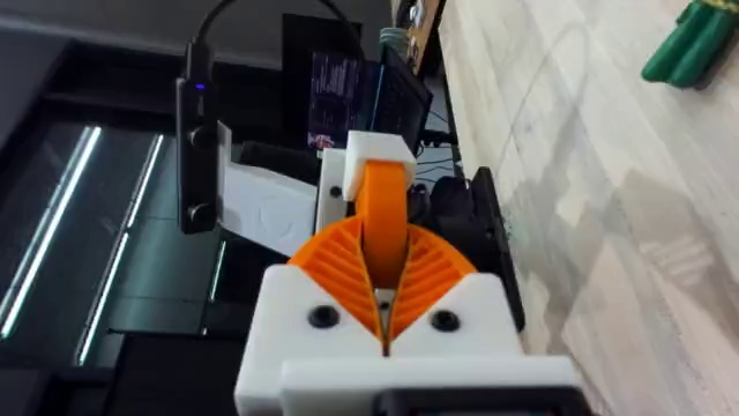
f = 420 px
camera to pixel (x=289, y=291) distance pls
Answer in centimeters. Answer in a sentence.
Seen from the camera, pixel (x=289, y=291) lies at a depth of 13.0 cm.
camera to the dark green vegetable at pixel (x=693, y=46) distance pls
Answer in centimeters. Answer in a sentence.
The estimated depth of the dark green vegetable at pixel (x=693, y=46) from the camera is 21.4 cm.
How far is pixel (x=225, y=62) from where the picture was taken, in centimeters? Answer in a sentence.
From the lens, pixel (x=225, y=62) is about 333.3 cm away.
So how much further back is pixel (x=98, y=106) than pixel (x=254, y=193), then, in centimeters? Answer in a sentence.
The offset in depth of pixel (x=98, y=106) relative to pixel (x=254, y=193) is 271.9 cm.
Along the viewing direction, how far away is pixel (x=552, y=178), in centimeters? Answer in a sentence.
The camera sees pixel (x=552, y=178) at a depth of 36.4 cm.
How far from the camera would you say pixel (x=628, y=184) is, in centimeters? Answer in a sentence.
The distance between the lens and pixel (x=628, y=184) is 27.3 cm.
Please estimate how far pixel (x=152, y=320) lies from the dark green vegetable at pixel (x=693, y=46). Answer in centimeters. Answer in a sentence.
A straight line from pixel (x=152, y=320) to the dark green vegetable at pixel (x=693, y=46) would be 298.7 cm long.
